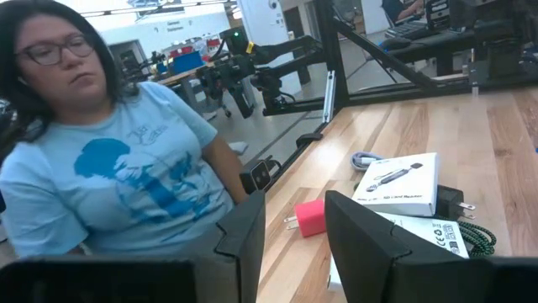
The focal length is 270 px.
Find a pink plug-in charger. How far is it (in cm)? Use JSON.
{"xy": [308, 210], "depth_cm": 34.4}
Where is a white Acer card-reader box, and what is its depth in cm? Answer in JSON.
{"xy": [397, 189], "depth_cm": 30.6}
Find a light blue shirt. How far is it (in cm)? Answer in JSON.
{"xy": [111, 185], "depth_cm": 47.9}
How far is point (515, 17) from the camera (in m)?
0.51
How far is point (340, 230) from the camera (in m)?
0.09
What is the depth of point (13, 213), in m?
0.43
